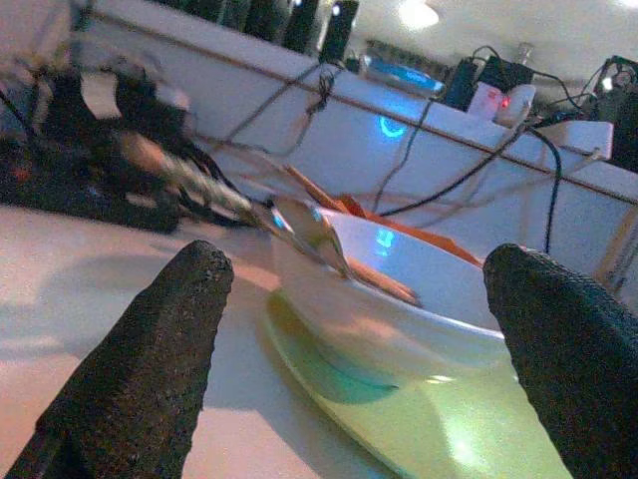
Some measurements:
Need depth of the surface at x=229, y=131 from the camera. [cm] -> 58.5 cm
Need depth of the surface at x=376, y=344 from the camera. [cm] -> 17.1 cm
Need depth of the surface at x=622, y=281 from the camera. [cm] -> 57.5 cm
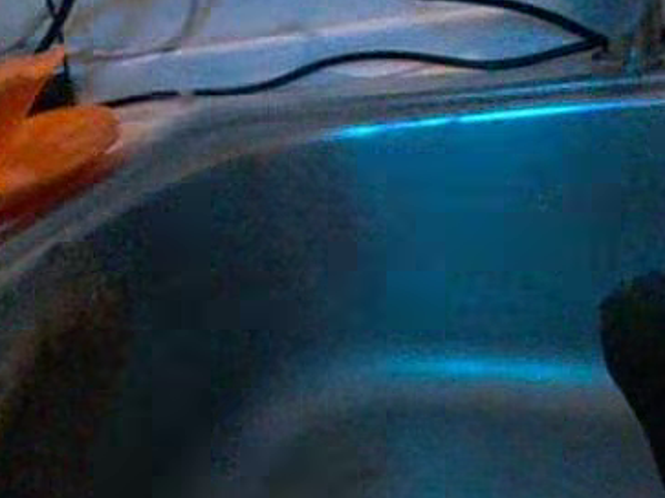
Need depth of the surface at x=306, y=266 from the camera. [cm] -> 39.7 cm
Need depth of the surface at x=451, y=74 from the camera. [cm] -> 42.7 cm
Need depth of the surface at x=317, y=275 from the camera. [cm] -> 40.0 cm
